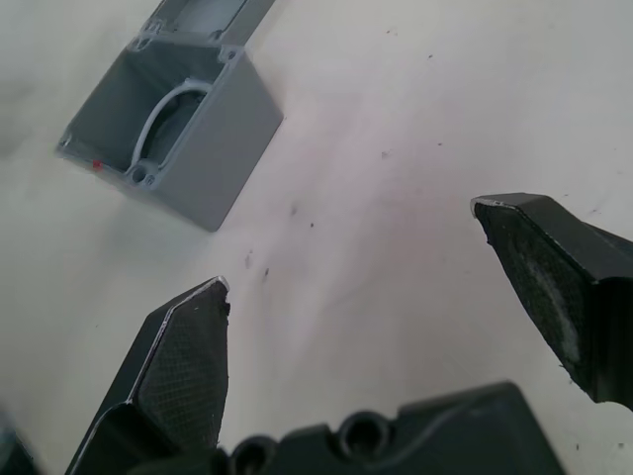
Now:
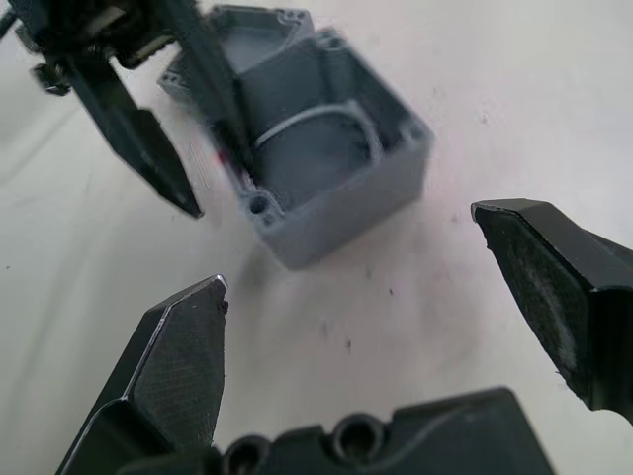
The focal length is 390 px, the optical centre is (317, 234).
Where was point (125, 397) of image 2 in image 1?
on the gripper
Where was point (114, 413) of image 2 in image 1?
on the gripper
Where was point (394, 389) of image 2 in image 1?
[312, 279]
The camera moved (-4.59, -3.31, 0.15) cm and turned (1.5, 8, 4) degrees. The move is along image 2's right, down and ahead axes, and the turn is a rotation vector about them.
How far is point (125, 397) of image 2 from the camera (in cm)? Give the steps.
Same point in image 1: it moves with the camera, so can't triangulate
Depth by eye ≈ 6.2 cm
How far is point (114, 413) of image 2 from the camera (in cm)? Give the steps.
Same point in image 1: it moves with the camera, so can't triangulate
Depth by eye ≈ 6.2 cm
